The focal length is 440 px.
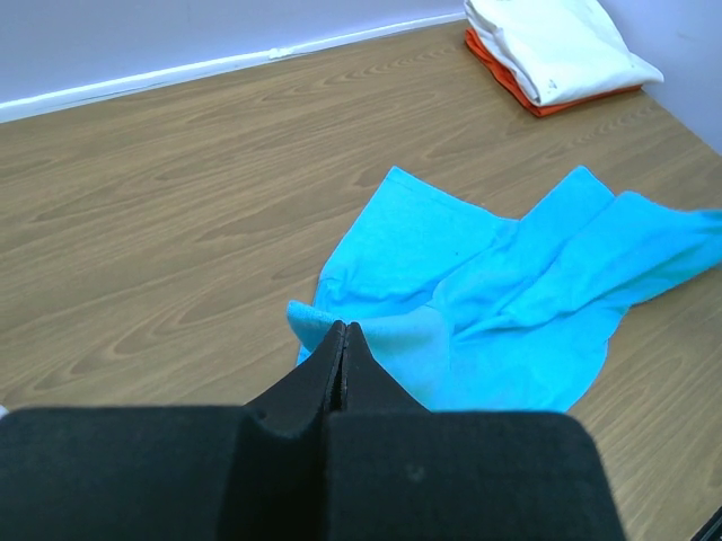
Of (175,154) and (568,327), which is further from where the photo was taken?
(175,154)

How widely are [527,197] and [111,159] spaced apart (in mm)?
489

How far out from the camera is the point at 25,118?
0.489m

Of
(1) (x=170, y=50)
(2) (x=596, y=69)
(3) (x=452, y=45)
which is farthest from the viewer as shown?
(3) (x=452, y=45)

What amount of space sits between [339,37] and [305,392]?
0.683 m

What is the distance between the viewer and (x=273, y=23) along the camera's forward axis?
0.595 m

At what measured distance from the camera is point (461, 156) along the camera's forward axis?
0.571 metres

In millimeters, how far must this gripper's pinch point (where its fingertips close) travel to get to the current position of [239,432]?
114

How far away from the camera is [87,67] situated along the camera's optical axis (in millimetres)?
513

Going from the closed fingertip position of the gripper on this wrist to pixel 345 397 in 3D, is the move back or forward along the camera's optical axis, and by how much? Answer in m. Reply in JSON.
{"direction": "back", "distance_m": 0.065}

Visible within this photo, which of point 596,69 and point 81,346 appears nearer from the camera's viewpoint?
point 81,346

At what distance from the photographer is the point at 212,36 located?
0.564 metres

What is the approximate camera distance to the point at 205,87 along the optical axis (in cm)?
55.8

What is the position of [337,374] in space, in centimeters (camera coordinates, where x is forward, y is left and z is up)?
(10.0, 0.6, -2.2)

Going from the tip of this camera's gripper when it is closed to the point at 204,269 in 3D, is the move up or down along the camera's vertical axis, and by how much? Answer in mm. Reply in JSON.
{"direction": "up", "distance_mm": 25}

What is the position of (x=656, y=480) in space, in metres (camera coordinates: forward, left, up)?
(0.402, -0.269, -0.189)

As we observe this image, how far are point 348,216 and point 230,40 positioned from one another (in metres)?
0.308

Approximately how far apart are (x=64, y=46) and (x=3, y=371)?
1.175 ft

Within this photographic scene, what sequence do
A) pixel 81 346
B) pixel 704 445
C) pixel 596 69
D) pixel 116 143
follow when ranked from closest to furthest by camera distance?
pixel 81 346
pixel 704 445
pixel 116 143
pixel 596 69

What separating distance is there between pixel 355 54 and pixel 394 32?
96 mm

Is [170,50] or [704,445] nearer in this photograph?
[704,445]

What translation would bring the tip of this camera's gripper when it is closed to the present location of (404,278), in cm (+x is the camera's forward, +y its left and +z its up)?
(31.0, -4.8, 1.6)

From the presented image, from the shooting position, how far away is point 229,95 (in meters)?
0.558

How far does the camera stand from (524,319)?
44.7cm

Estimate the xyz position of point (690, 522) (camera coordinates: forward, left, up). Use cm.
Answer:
(38.9, -29.1, -21.9)

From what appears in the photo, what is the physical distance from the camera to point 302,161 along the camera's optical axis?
20.58 inches
